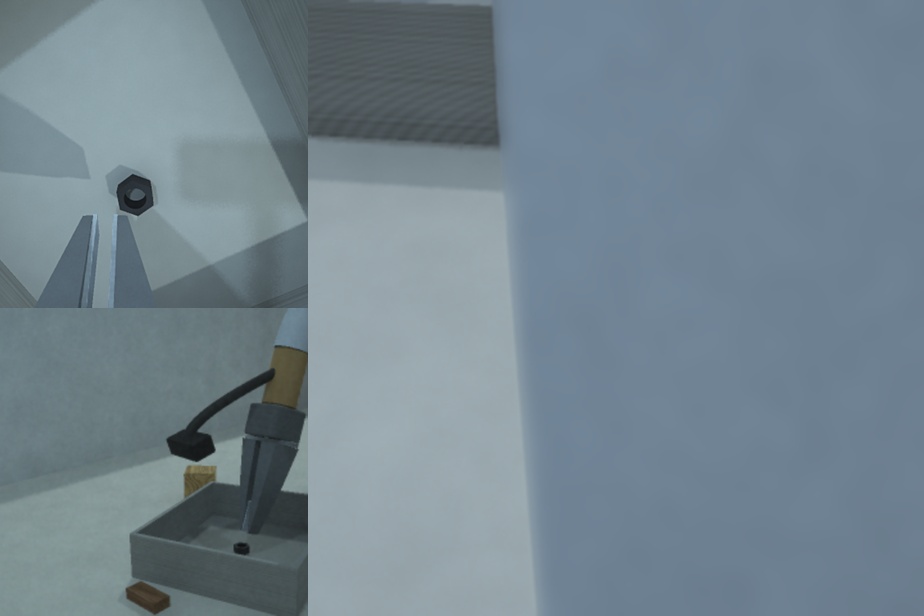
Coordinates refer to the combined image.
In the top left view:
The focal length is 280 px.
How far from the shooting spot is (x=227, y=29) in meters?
0.138

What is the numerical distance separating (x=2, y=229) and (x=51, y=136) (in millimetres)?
72

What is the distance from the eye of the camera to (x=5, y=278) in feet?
0.569

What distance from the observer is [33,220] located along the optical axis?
168 mm

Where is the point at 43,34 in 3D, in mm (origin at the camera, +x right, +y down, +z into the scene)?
(-55, -60, 135)

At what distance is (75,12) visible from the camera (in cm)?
13.3

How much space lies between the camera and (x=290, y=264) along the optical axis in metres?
0.183

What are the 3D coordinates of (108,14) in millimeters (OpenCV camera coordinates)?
(-22, -68, 134)

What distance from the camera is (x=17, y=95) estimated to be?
0.472 ft

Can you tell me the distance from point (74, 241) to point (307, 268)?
0.502 ft

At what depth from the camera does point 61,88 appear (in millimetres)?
144

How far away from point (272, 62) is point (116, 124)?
84mm

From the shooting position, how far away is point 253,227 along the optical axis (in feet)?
0.568

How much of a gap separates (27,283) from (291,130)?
0.626ft

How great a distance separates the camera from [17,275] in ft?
0.592

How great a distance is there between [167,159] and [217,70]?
5.4cm

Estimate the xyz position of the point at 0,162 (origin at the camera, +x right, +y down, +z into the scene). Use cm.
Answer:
(-8.9, 0.5, 15.5)

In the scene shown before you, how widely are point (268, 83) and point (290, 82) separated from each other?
0.015 m
